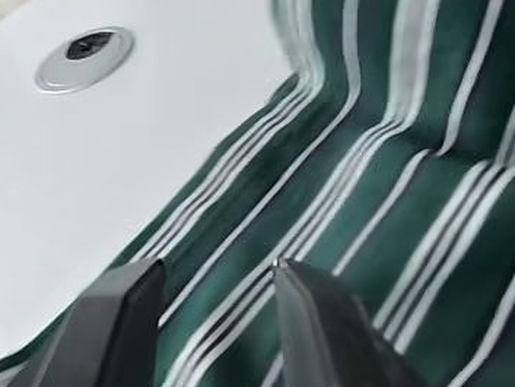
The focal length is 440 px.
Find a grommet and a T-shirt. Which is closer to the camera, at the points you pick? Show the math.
Grommet: at (85, 60), depth ≈ 25.0 cm
T-shirt: at (486, 138), depth ≈ 13.5 cm
Depths: 13.5 < 25.0
Answer: T-shirt
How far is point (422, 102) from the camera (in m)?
0.147
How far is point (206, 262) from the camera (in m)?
0.141
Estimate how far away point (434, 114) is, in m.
0.144
